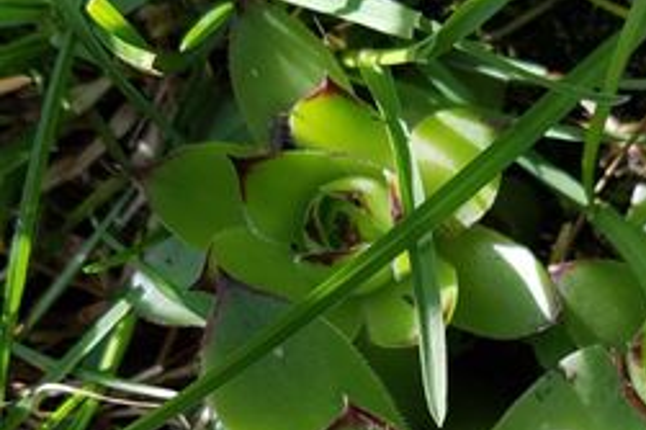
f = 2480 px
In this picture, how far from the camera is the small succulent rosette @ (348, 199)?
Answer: 0.370 meters
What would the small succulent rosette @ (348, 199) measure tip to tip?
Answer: 0.060 meters
